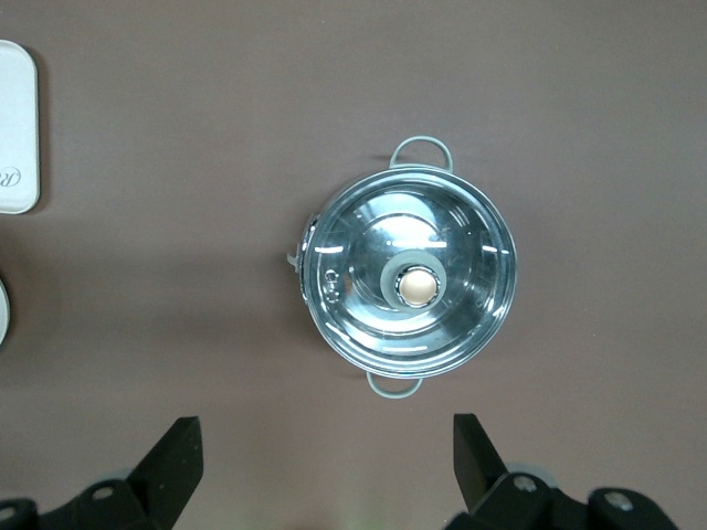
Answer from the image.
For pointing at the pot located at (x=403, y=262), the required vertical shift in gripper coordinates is up.
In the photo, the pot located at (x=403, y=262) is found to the right of the gripper.
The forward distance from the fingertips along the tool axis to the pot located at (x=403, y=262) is 28 cm.
